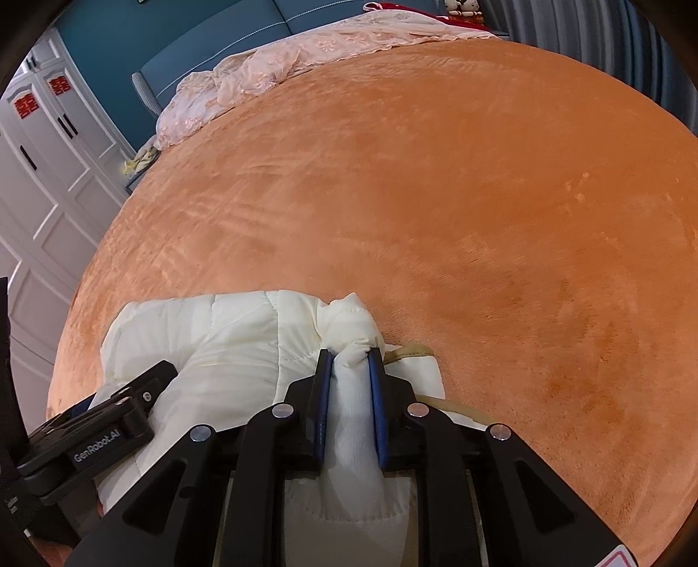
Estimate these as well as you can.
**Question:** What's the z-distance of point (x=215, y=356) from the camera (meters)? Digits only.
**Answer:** 0.121

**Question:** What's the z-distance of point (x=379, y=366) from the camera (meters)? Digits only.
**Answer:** 0.100

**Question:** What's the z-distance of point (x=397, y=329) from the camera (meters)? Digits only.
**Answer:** 0.147

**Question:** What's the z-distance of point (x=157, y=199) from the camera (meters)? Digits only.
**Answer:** 0.492

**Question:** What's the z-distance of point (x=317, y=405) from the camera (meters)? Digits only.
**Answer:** 0.081

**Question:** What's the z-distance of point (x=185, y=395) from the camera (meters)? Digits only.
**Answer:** 0.103

